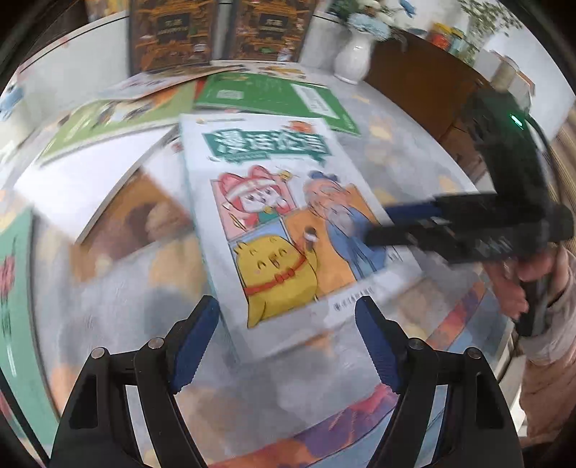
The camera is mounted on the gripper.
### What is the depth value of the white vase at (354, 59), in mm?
411

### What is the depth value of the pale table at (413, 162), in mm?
293

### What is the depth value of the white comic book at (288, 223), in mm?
166

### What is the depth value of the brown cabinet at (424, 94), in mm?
406

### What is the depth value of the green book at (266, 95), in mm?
259

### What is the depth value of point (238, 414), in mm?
99

